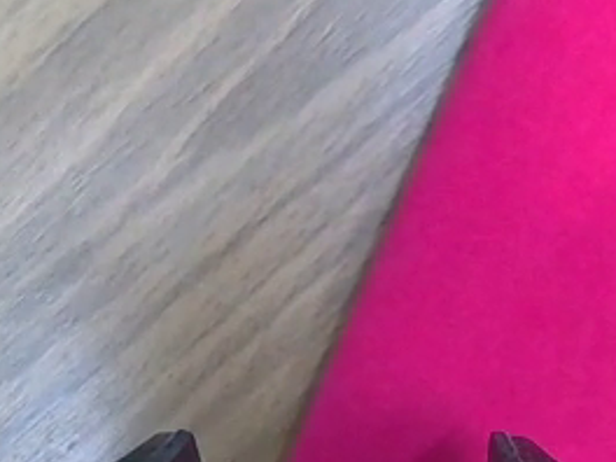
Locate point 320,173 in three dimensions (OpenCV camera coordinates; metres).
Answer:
(0.002, -0.010, 0.163)

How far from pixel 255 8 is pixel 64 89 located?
0.035m

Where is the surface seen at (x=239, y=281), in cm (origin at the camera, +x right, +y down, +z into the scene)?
(-1.2, 0.9, 16.3)

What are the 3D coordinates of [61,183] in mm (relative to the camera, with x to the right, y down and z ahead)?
(-42, -8, 162)

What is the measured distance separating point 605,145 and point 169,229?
77 millimetres

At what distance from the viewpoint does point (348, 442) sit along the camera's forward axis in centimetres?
16.1

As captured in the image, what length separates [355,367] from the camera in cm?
15.9

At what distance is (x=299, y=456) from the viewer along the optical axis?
0.531ft

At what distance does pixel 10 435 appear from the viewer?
0.533ft

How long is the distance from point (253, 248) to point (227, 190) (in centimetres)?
1.1

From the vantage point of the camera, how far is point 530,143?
0.514ft

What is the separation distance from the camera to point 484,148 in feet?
0.516

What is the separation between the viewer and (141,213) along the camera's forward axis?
16.3cm

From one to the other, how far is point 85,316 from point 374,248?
52 mm

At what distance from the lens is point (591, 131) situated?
157 mm

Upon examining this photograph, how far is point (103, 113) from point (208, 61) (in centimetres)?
2.0

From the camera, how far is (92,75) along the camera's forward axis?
6.40 inches
